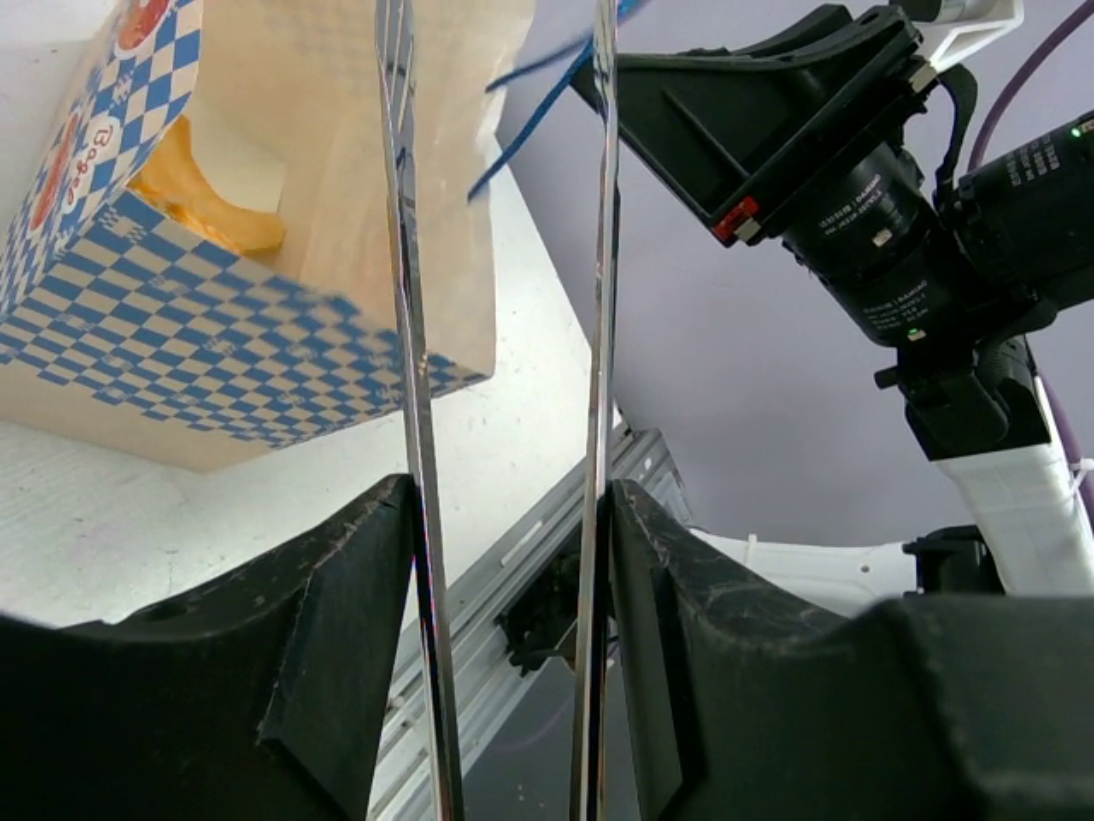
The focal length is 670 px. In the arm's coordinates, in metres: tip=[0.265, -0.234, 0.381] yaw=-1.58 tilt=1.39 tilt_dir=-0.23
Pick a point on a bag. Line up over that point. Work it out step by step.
Bag: at (158, 342)
Going straight down, the gripper lands at: (33, 612)
Gap right in the image ≈ -0.028 m (measured in the arm's xy plane; from this camera angle, the point appears right of the landing spot)
Gap up in the image ≈ 0.090 m
Image right, in the arm's axes = (cos(yaw), sin(yaw)) = (cos(-1.58), sin(-1.58)) = (-0.009, -1.000)
Image up, in the arm's axes = (-sin(yaw), cos(yaw)) = (1.000, -0.009)
Move = gap right × image right + gap up × image up = -0.028 × (-0.009, -1.000) + 0.090 × (1.000, -0.009) = (0.090, 0.027) m
Target = tip + move = (0.265, -0.234) + (0.090, 0.027) = (0.355, -0.207) m
Distance to move = √(0.090² + 0.027²) = 0.094 m
Lined up already (within 0.02 m)? 0.094 ≥ 0.02, so no
